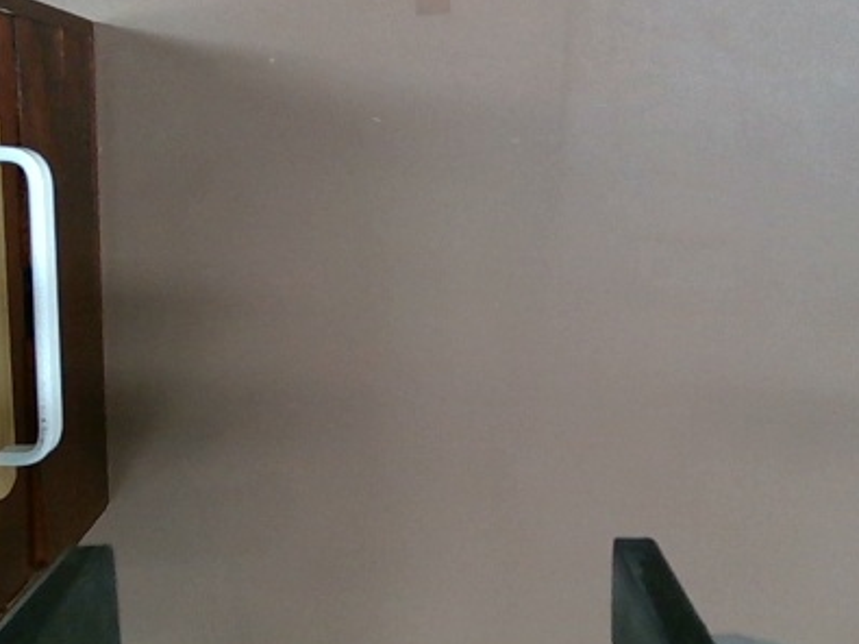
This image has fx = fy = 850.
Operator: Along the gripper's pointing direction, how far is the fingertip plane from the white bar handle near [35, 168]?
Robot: 292 mm.
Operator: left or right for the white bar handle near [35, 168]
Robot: Left.
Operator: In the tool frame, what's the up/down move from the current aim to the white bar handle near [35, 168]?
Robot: 45 mm up.
